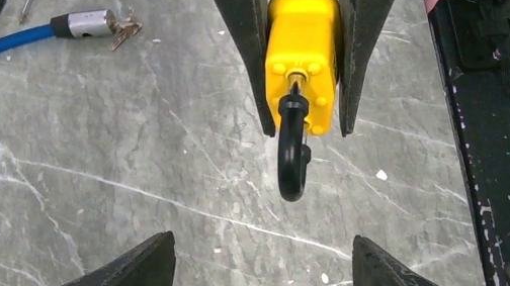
The straight-line distance between the gripper tips and the yellow padlock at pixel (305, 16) is 8.4 cm.
